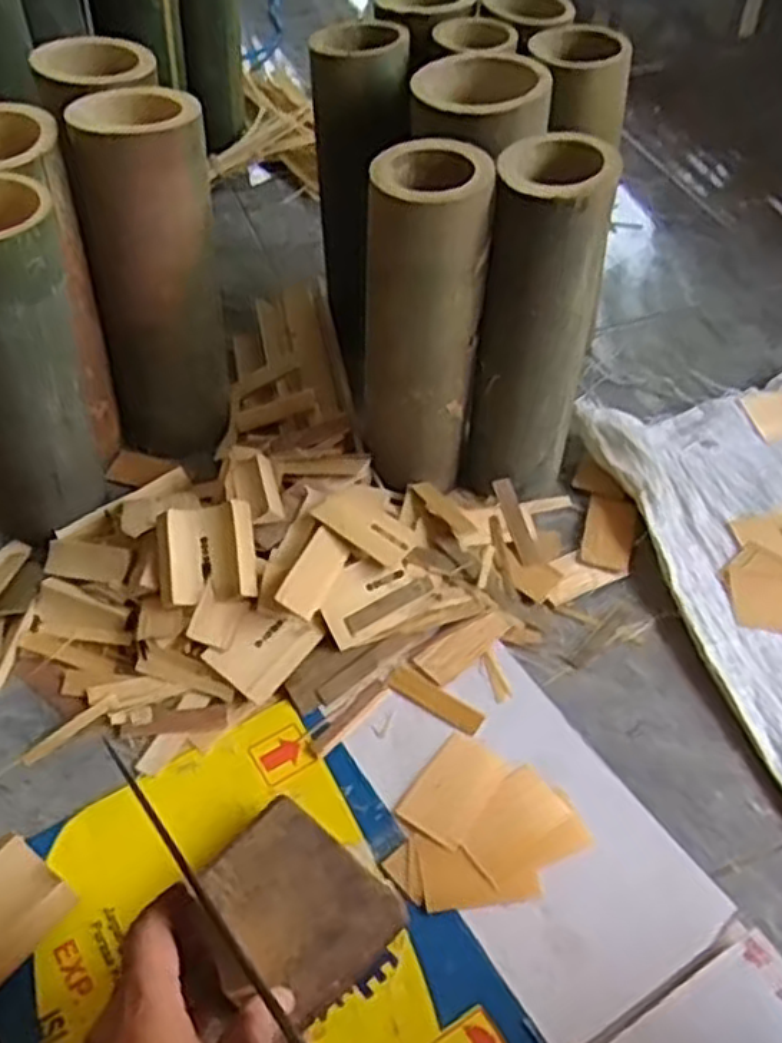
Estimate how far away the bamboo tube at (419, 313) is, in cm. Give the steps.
Opposite edges: (432, 138), (419, 483)
Real size ~ 25.2 cm
Size in the image = sqrt((432 - 419)**2 + (483 - 138)**2) = 345 px
Focal length ~ 920 px
Depth = focal length * real size / size in the image = 920 * 25.2 / 345 = 67.2 cm
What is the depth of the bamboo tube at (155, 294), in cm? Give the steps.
Opposite edges: (125, 87), (179, 459)
Real size ~ 29.2 cm
Size in the image = sqrt((179 - 125)**2 + (459 - 87)**2) = 376 px
Depth = focal length * real size / size in the image = 920 * 29.2 / 376 = 71.4 cm
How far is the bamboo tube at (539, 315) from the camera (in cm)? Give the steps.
Opposite edges: (563, 132), (519, 495)
Real size ~ 27.7 cm
Size in the image = sqrt((563 - 519)**2 + (495 - 132)**2) = 366 px
Depth = focal length * real size / size in the image = 920 * 27.7 / 366 = 69.6 cm
